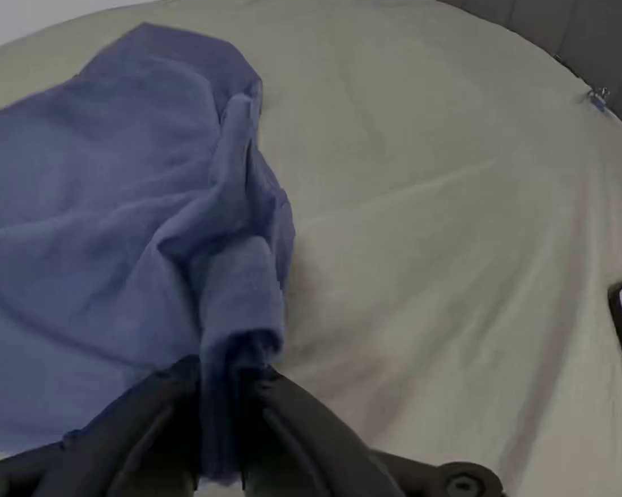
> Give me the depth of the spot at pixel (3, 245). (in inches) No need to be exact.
approx. 5 inches
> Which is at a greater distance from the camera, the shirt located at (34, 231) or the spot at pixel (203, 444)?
the shirt located at (34, 231)
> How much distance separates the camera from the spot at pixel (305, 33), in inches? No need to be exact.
approx. 15 inches
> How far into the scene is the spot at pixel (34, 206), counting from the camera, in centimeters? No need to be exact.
approx. 16 centimeters
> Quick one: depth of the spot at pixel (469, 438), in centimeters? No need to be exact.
approx. 13 centimeters
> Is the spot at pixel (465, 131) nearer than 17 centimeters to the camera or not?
nope
